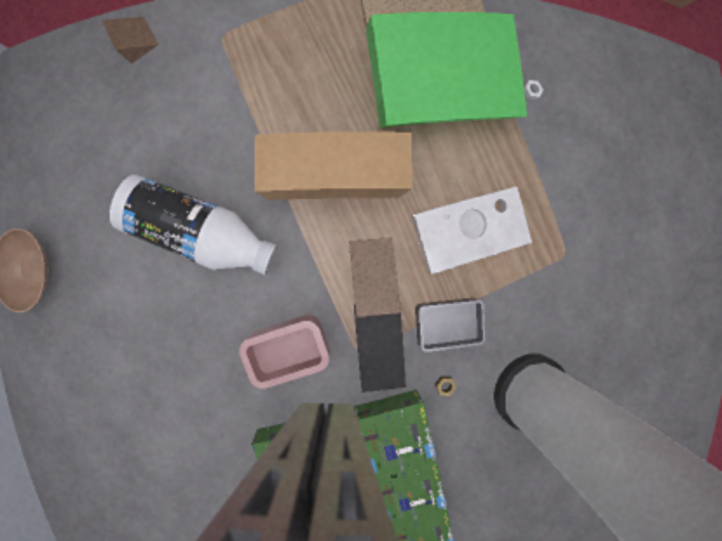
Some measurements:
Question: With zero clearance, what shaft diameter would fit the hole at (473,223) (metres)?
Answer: 0.03 m.

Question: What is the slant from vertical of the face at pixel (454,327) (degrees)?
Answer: 90 degrees.

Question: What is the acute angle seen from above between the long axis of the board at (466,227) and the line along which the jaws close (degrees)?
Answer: 17 degrees.

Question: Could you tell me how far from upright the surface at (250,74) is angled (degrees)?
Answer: 90 degrees.

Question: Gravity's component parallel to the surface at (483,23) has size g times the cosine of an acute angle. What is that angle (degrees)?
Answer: 78 degrees.

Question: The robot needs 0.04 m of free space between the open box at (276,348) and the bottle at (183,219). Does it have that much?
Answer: Yes.

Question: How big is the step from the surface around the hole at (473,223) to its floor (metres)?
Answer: 0.01 m.

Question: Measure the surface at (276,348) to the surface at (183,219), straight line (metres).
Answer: 0.16 m.

